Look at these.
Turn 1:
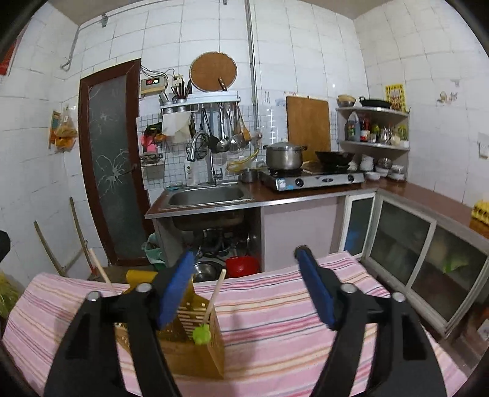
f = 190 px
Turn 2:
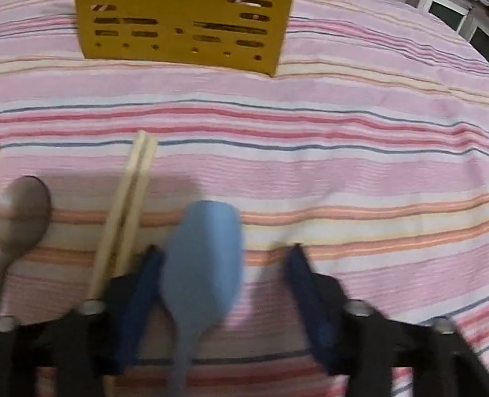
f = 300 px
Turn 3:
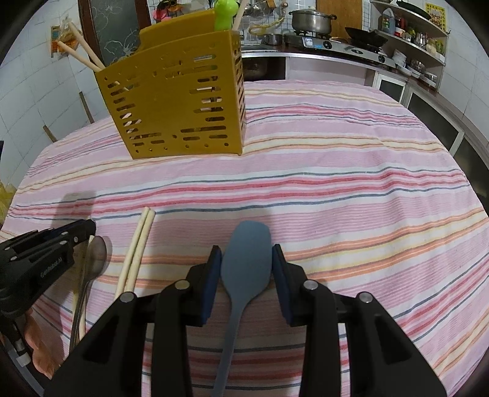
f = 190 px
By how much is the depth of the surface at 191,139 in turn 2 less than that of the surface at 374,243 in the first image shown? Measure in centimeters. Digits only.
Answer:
105.9
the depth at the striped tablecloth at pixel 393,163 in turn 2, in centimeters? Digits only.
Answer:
17.2
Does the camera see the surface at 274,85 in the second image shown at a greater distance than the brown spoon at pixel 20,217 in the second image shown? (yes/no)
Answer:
Yes
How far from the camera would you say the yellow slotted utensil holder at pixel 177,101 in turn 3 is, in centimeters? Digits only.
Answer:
15.4
